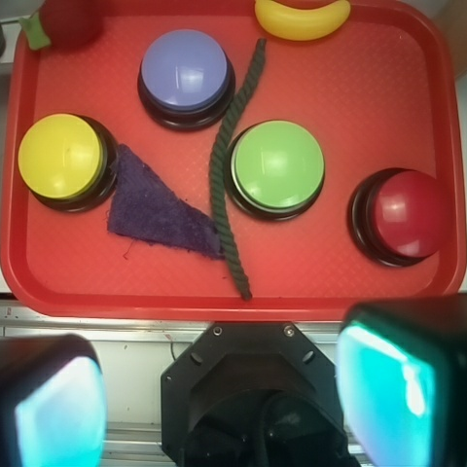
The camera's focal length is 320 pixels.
Please check if the pale green dome button near 275,165's width goes beyond 5 cm.
Yes
